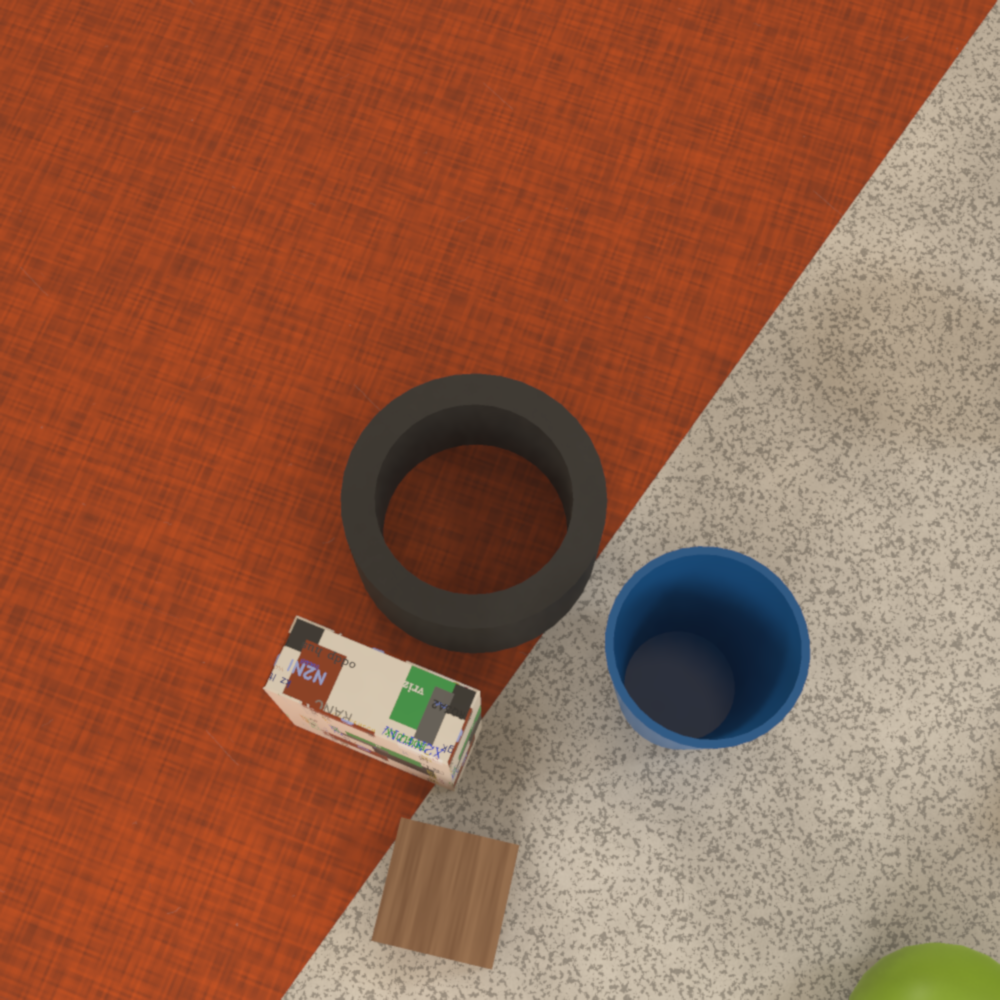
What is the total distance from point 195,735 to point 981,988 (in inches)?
12.02

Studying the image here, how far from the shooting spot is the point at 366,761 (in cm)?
58.6

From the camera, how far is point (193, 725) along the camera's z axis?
1.935 feet

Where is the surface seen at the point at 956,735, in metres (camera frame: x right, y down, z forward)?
(0.181, 0.094, 0.589)

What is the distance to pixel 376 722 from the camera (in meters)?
0.503

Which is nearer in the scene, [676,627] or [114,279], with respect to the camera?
[676,627]

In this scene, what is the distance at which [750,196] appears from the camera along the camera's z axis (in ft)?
2.162

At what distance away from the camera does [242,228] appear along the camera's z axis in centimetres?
65.3

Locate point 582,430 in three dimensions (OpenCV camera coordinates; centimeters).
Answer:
(3.2, -2.7, 57.5)

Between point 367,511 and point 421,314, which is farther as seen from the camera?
point 421,314

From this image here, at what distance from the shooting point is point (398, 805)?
58.1 cm

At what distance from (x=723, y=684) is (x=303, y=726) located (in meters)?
0.167

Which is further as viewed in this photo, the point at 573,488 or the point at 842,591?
the point at 842,591

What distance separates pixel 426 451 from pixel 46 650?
17.3 centimetres

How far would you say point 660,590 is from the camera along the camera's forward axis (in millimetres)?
547

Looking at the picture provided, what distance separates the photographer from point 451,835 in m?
0.534

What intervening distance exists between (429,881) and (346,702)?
7.7cm
